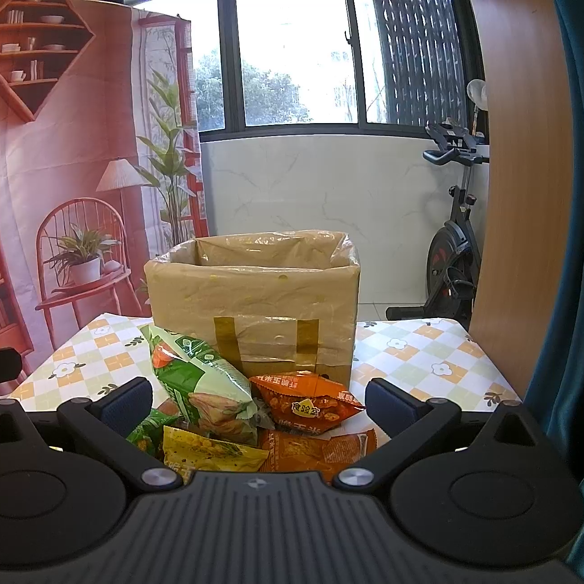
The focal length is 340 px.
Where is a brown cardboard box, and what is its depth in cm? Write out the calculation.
Location: (255, 306)
Opposite edges: (148, 292), (357, 310)
Span in the image = sqrt((357 - 148)^2 + (310 - 292)^2) = 210 px
Real span: about 29.0 cm
Depth = focal length * real span / span in the image = 340 * 29.0 / 210 = 47.0 cm
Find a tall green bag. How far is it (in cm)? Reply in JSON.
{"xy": [201, 382], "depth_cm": 34.2}
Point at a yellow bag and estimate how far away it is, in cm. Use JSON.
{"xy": [210, 454], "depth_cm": 35.3}
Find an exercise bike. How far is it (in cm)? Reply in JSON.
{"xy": [453, 252], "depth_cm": 132.5}
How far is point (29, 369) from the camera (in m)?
1.027
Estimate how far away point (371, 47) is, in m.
1.505
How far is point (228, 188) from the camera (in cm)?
181.0
